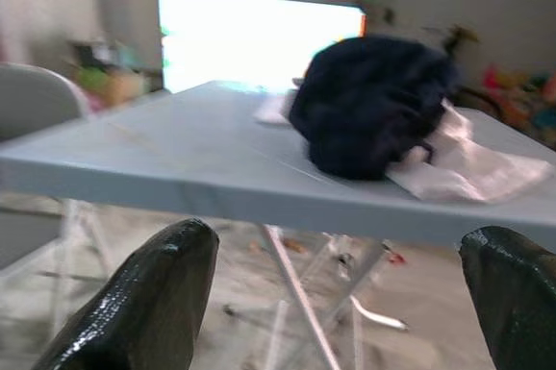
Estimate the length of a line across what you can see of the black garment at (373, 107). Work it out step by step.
True size ~ 15.2 cm
Edge pixels: (305, 76), (429, 134)
Size in pixels = sqrt((429 - 305)**2 + (134 - 76)**2) = 137 px
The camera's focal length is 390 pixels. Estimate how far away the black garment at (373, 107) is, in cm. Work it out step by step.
Depth = focal length * true size / size in pixels = 390 * 15.2 / 137 = 43.3 cm
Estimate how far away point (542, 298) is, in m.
0.07
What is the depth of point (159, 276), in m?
0.07
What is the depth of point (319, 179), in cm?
39.5
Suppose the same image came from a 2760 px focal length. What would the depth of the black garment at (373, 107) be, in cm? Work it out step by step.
Depth = focal length * true size / size in pixels = 2760 * 15.2 / 137 = 306.2 cm
